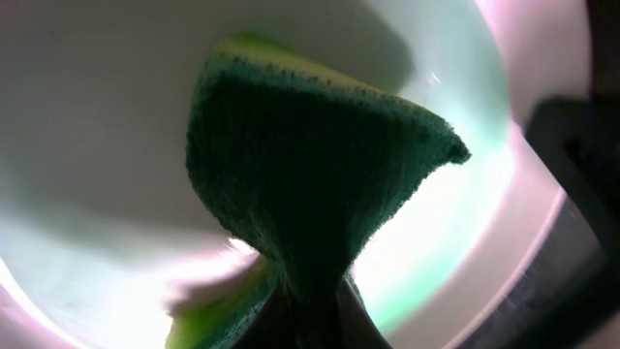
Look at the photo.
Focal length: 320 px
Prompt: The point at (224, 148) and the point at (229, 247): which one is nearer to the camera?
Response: the point at (224, 148)

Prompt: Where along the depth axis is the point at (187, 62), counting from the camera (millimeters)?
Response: approximately 79 mm

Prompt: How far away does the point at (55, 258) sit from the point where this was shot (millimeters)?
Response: approximately 89 mm

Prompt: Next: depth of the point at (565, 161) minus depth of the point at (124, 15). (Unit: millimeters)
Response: approximately 25 mm

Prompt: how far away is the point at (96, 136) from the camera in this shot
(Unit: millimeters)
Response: approximately 80 mm

